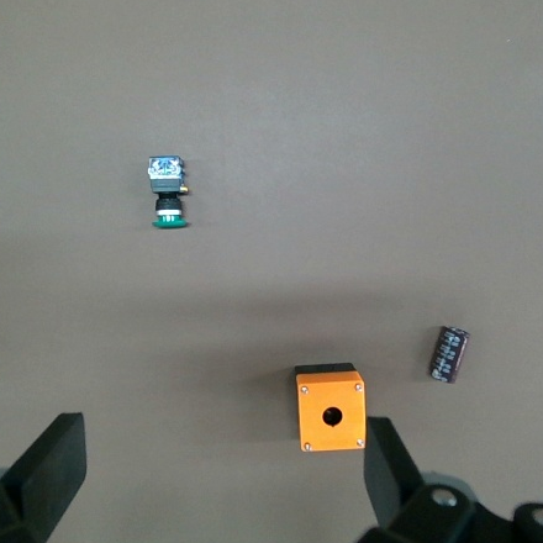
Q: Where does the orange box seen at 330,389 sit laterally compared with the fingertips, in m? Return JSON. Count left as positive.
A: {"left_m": -0.089}
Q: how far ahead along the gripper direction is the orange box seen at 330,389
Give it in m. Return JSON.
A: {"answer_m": 0.343}
